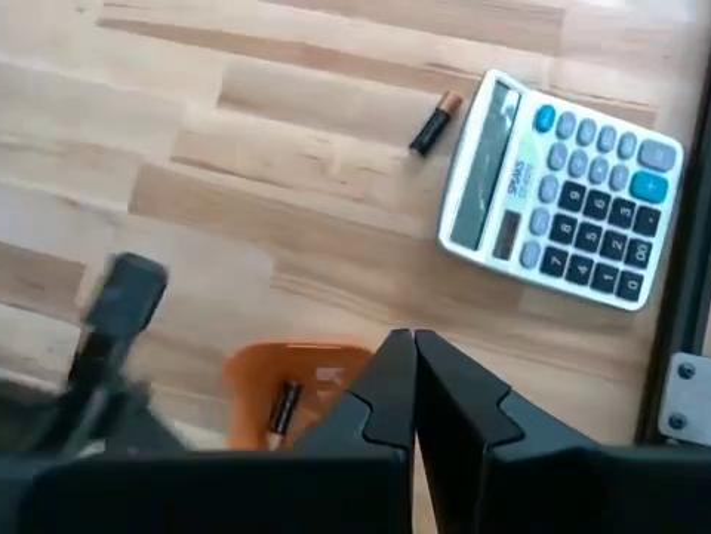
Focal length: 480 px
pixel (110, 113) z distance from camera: 36.8 cm
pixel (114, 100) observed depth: 36.9 cm
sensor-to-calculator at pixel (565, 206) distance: 29.8 cm
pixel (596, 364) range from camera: 30.8 cm
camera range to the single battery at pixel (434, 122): 32.6 cm
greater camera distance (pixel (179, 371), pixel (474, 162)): pixel (179, 371)
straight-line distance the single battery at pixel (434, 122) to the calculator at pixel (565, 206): 10.3 cm
